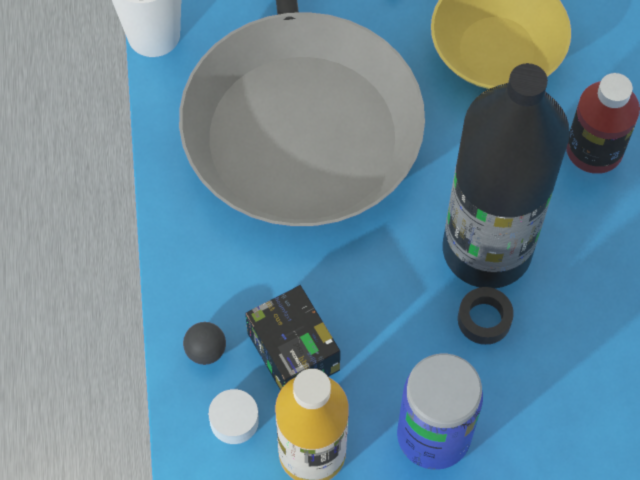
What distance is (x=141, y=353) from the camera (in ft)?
7.333

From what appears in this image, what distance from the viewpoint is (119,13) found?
4.899 ft

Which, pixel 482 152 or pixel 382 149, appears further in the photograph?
pixel 382 149

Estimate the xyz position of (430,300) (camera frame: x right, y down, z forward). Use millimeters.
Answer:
(105, 58, 1443)

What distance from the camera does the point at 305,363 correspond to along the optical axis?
1.358 metres

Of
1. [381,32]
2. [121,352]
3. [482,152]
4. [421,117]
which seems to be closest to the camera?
[482,152]

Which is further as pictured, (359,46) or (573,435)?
(359,46)

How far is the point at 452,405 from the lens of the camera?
49.66 inches

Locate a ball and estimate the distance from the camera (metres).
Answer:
(204, 343), 1.382 metres

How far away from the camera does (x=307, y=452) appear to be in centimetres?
127.9

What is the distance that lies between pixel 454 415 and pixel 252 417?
20.6cm

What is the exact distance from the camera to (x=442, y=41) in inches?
60.60

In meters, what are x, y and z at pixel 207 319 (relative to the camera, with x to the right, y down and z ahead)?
(-0.107, 0.075, 1.434)

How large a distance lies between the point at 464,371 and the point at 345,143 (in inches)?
12.93

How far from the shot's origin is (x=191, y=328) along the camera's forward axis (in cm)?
139.4

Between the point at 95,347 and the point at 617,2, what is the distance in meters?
1.003

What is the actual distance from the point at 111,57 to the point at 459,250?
1188 millimetres

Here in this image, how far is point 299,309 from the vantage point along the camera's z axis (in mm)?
1381
